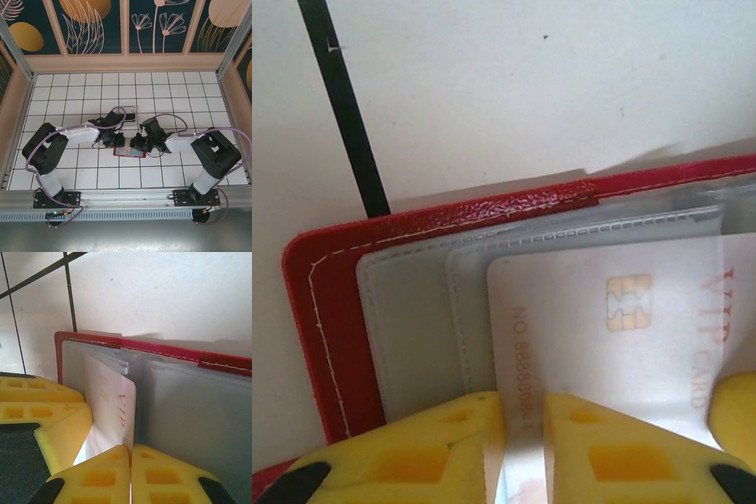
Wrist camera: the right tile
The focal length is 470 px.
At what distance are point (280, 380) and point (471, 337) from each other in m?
0.034

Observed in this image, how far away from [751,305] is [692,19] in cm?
5.9

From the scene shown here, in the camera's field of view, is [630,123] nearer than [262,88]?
No

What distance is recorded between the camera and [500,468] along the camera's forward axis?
92 millimetres

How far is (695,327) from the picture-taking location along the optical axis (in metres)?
0.092

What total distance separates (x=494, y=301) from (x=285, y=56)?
52mm

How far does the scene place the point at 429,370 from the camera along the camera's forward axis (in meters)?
0.085

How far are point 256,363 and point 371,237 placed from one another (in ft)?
0.096

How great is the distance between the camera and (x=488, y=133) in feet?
0.275

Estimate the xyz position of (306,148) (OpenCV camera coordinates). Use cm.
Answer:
(-3.1, -1.6, 7.4)

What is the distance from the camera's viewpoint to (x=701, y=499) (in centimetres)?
5.6

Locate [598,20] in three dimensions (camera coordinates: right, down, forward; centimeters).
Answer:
(1.8, -4.3, 8.6)

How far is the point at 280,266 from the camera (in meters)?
0.077

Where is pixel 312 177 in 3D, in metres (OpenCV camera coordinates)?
(-0.031, -0.012, 0.076)

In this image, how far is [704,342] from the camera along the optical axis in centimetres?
9.3

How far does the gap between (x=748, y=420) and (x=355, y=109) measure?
91 mm

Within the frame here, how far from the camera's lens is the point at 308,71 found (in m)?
0.072

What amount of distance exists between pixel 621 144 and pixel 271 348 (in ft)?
0.246

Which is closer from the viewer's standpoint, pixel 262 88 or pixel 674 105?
pixel 262 88

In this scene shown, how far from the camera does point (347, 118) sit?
0.247 feet
